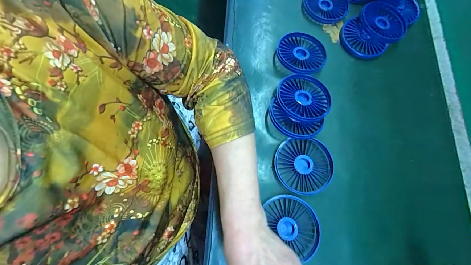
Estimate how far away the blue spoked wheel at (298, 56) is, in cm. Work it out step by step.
Endpoints: (275, 53), (326, 53)
Actual size ≈ 9.1 cm
Size in the image = 326 - 275 = 51 px
Focal length ≈ 210 px
Distance = focal length × actual size / size in the image = 210 × 9.1 / 51 = 37.5 cm
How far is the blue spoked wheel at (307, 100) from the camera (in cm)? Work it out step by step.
Endpoints: (276, 96), (330, 97)
Actual size ≈ 9.0 cm
Size in the image = √((330 - 276)² + (97 - 96)²) = 54 px
Distance = focal length × actual size / size in the image = 210 × 9.0 / 54 = 35.0 cm
